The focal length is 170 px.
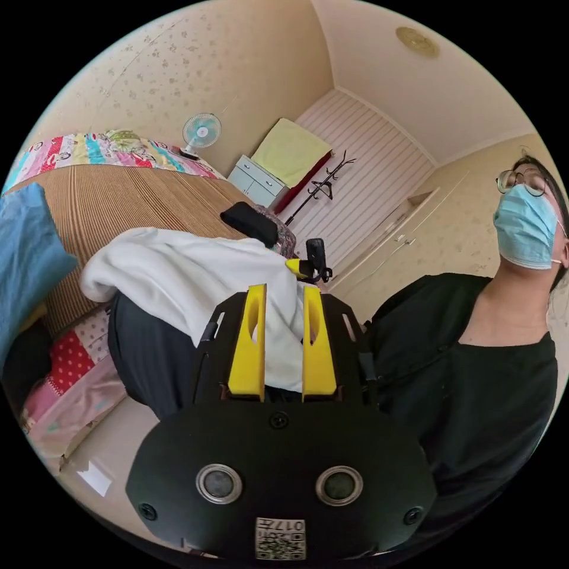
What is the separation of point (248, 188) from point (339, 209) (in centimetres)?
226.4

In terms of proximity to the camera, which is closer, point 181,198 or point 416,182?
point 181,198

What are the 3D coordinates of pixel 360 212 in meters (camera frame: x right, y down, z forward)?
(1.786, -1.913, 3.616)

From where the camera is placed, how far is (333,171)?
3215 mm

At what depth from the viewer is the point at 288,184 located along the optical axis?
334.9 cm

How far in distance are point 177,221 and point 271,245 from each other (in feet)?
2.703

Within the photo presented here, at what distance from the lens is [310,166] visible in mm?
3074

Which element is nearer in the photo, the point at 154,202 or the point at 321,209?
the point at 154,202

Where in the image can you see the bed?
(113, 201)

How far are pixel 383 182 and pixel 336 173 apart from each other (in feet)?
3.800

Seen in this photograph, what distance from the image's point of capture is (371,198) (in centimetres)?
339.7

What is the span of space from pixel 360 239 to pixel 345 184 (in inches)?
56.21

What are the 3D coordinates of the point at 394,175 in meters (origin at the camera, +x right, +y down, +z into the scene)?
(2.593, -2.804, 2.984)

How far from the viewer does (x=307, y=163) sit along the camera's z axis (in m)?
3.062

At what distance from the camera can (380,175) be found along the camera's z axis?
3.086 meters

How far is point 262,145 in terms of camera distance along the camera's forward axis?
9.867 feet

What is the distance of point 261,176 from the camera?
3228 mm
